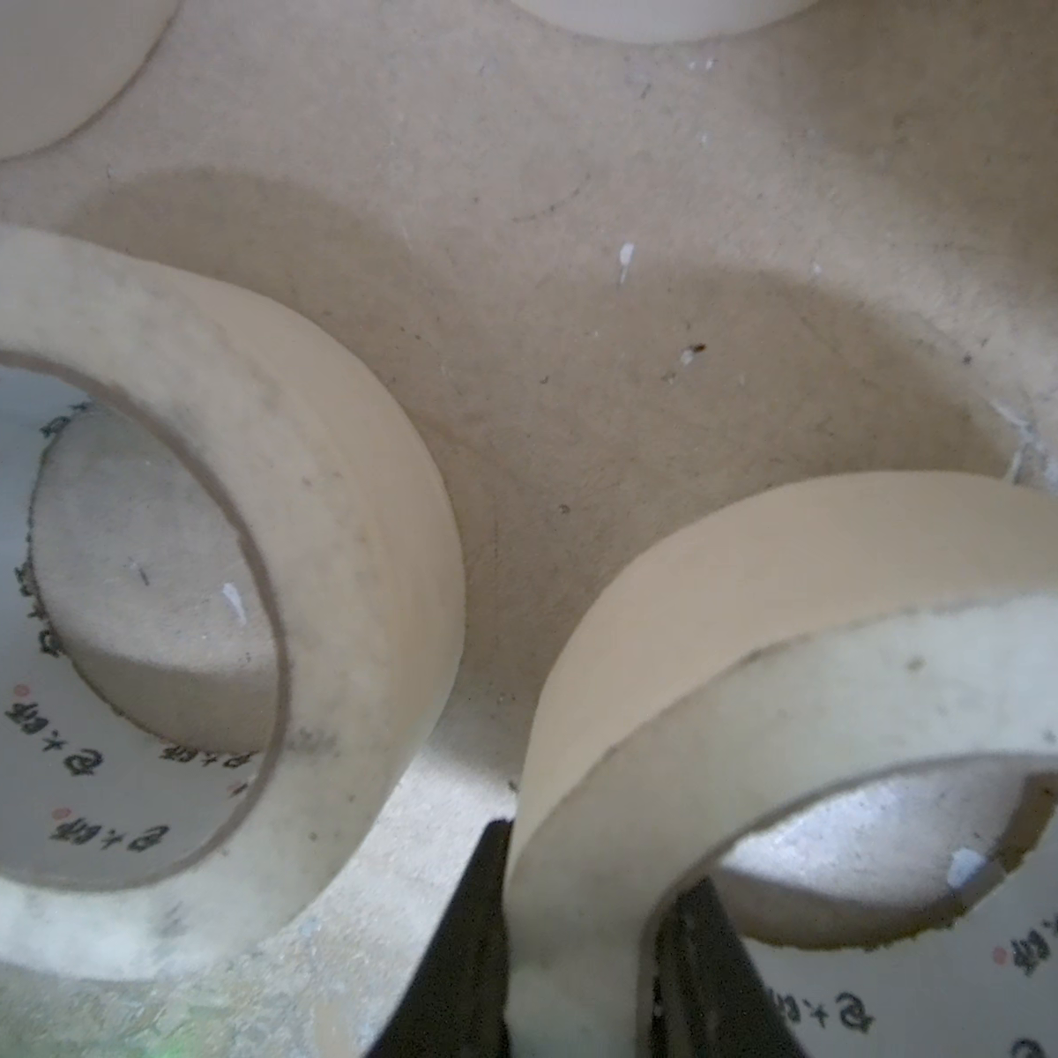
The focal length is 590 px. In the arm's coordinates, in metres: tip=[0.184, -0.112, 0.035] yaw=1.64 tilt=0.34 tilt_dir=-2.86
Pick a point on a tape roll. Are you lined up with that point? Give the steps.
Tape roll: pixel (98, 850)
Spot straight below the gripper: (589, 855)
Error right in the image ≈ -0.085 m
Error up in the image ≈ -0.004 m
Image right, in the arm's axes = (cos(yaw), sin(yaw)) = (cos(1.64), sin(1.64)) = (-0.069, 0.998)
Image up, in the arm's axes = (-sin(yaw), cos(yaw)) = (-0.998, -0.069)
Move = error right * image right + error up * image up = -0.085 * (-0.069, 0.998) + (-0.004) * (-0.998, -0.069) = (0.010, -0.085) m
Goal = tip + move = (0.184, -0.112) + (0.010, -0.085) = (0.194, -0.197) m
Length of the move = sqrt(0.010^2 + (-0.085)^2) = 0.086 m
Lined up (within 0.02 m)? 0.086 >= 0.02, so no
